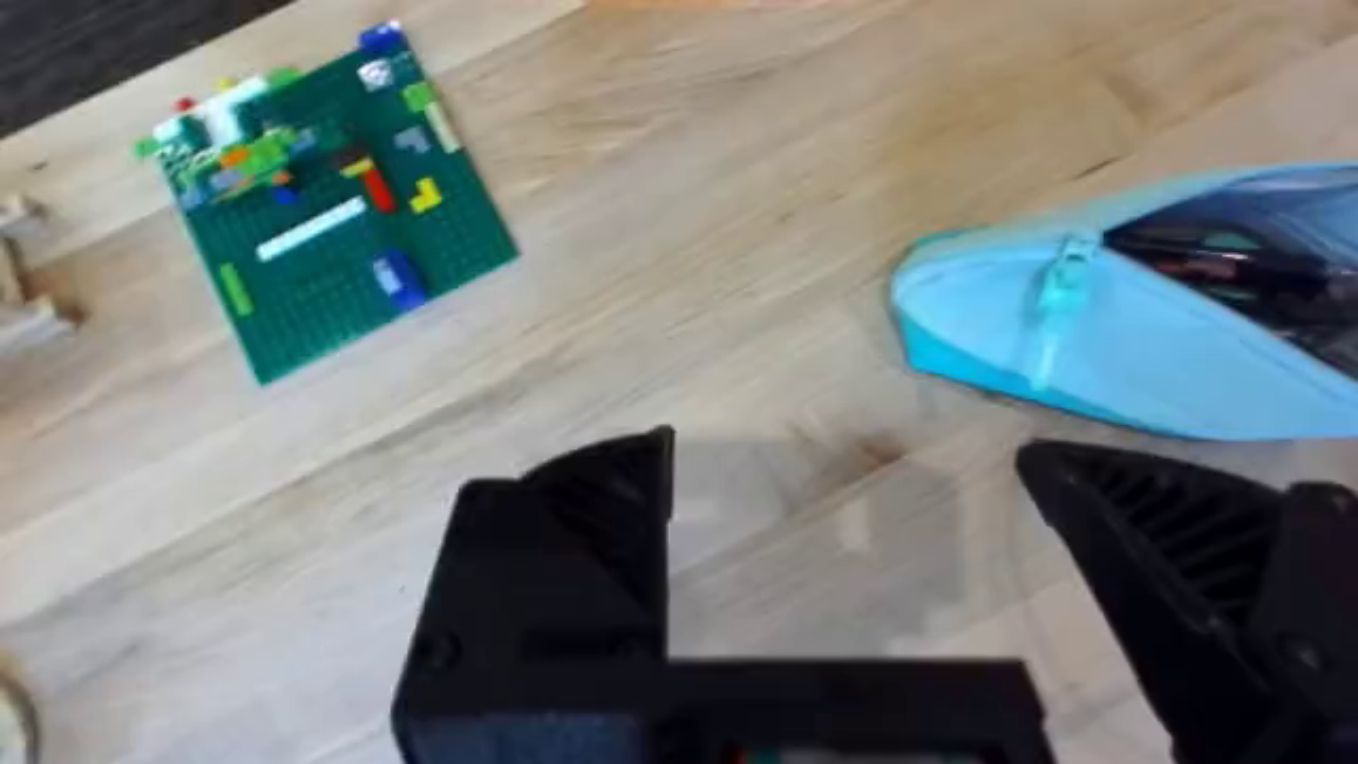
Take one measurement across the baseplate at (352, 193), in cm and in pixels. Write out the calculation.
Real size ≈ 14.9 cm
Opposite edges: (206, 268), (443, 148)
Size in the image = √((443 − 206)² + (268 − 148)²) = 266 px
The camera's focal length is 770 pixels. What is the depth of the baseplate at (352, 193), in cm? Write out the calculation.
Distance = focal length × real size / size in the image = 770 × 14.9 / 266 = 43.1 cm
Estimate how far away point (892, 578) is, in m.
0.399
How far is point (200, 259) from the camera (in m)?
0.441
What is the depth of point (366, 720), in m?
0.395
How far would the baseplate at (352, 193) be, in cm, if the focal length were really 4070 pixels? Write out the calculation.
Distance = focal length × real size / size in the image = 4070 × 14.9 / 266 = 228.0 cm
